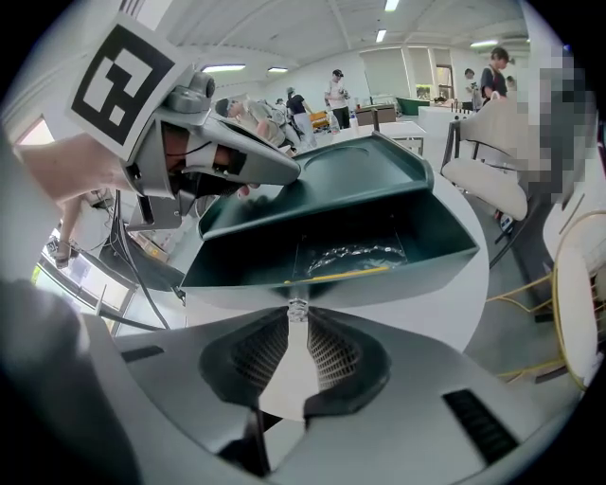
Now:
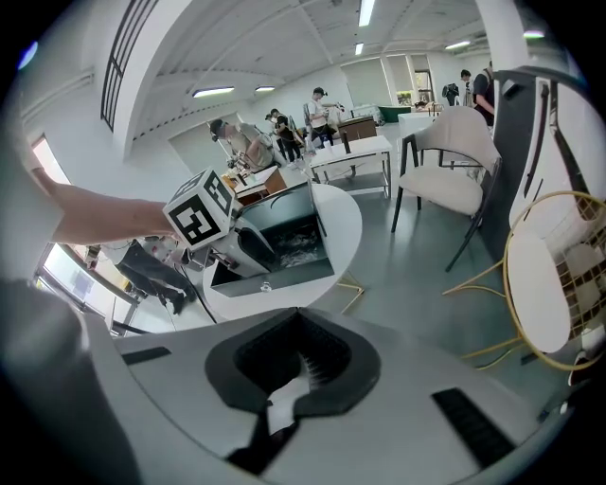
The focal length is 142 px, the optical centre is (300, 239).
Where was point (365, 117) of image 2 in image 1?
[385, 105]
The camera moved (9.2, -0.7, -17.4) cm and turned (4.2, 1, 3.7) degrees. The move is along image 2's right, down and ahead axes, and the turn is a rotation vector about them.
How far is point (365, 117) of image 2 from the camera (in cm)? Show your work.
Match in image 1: (385, 105)
Lens distortion: too large to triangulate
Depth by eye ≈ 221.4 cm
